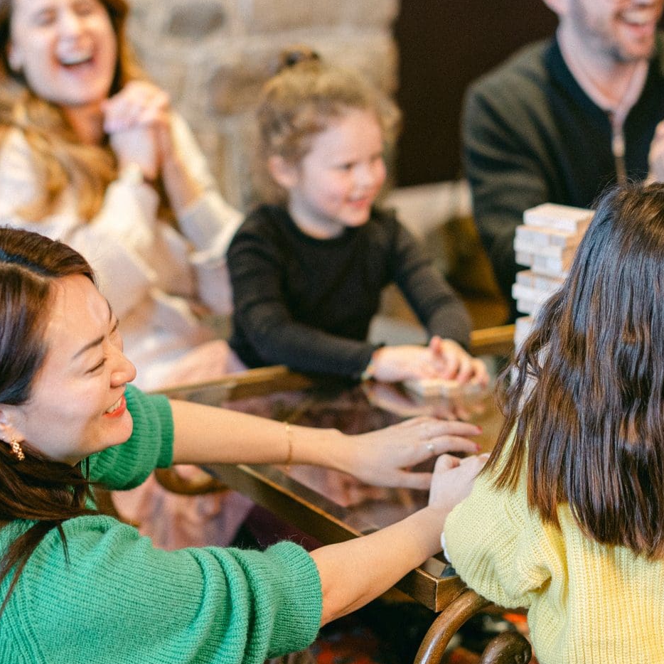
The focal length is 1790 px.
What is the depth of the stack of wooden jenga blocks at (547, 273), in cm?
252.5
